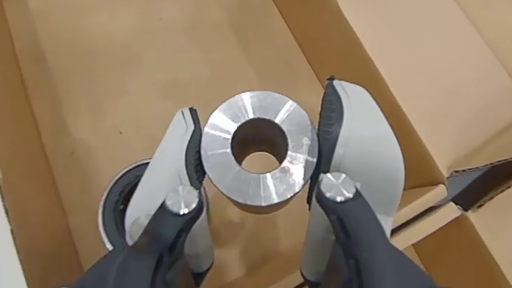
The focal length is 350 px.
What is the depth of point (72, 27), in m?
0.266
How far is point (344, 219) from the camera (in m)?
0.083
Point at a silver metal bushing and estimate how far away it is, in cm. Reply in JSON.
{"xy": [252, 123], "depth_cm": 11.8}
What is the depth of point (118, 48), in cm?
26.5
